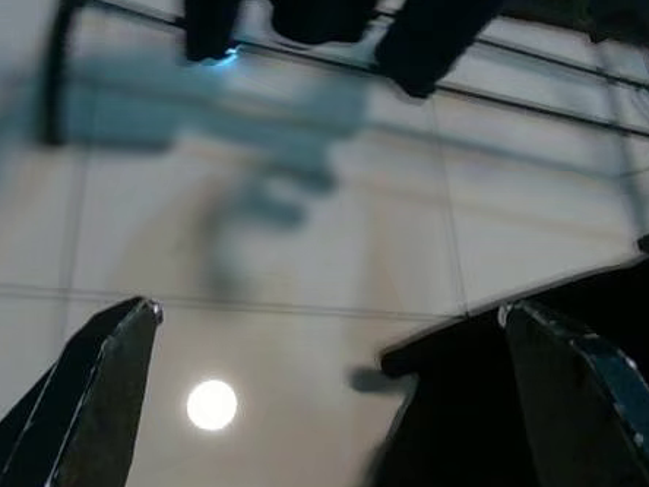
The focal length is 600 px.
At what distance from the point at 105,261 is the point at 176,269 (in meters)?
0.085

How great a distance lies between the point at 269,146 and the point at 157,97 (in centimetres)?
16.8

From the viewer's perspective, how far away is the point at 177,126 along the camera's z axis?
794mm

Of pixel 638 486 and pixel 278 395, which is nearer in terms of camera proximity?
pixel 638 486

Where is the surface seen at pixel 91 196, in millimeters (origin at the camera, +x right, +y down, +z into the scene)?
(-291, -59, 726)

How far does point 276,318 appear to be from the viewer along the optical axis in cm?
79.3

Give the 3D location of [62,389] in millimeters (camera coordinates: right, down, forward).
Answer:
(-36, 20, 80)

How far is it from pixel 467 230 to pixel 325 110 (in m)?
0.292

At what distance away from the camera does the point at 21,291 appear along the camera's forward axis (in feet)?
2.165

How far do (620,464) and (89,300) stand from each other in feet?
2.254

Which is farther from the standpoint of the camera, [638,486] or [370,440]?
[370,440]

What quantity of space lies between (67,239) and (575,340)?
2.290ft

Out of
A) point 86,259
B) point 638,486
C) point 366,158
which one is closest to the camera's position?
point 638,486

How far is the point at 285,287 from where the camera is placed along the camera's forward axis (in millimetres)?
799

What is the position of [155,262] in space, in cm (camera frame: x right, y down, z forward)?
(-21.0, 2.3, 72.9)

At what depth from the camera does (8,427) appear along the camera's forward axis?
74mm

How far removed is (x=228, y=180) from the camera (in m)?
0.801

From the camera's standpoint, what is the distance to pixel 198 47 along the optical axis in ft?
2.075

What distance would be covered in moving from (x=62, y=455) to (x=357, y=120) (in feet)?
2.924

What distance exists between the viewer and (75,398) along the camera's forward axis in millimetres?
78

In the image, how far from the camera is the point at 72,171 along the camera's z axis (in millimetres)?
730

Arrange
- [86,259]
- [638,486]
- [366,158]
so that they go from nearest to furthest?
[638,486]
[86,259]
[366,158]

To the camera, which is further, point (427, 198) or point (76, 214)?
point (427, 198)
